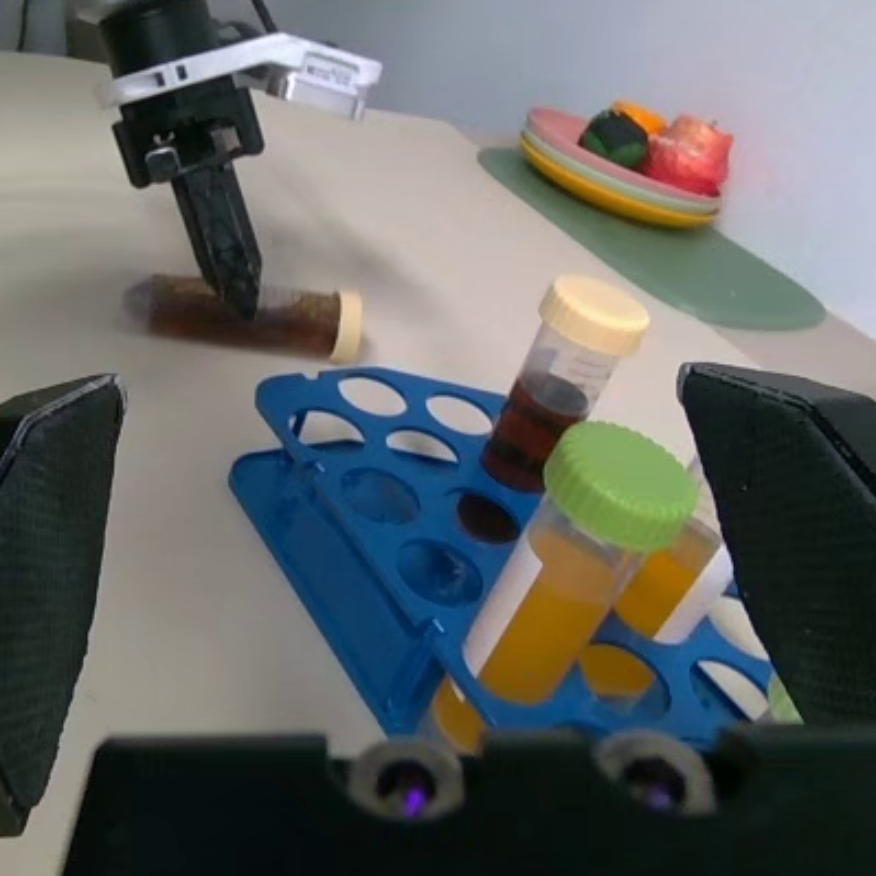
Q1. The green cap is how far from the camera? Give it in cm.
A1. About 20 centimeters

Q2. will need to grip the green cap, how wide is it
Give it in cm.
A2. About 3 centimeters

